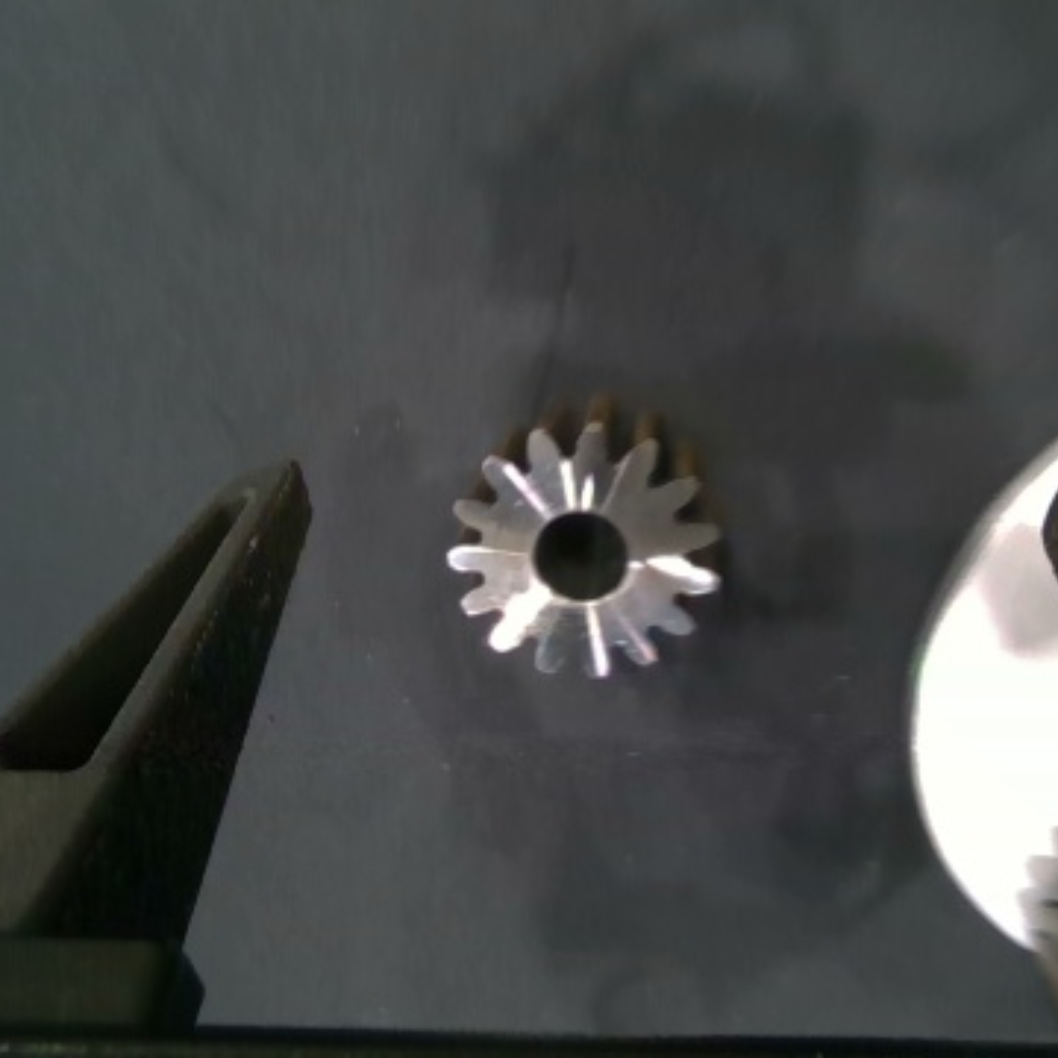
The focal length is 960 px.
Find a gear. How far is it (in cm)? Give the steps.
Location: (577, 556)
Endpoints: (547, 433), (614, 646)
Apparent span = √((614 - 547)² + (646 - 433)²) = 223 px
True span ≈ 4.0 cm
Depth = focal length × true span / apparent span = 960 × 4.0 / 223 = 17.2 cm
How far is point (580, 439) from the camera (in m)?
0.162
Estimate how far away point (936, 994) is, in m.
0.209
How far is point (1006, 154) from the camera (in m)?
0.152
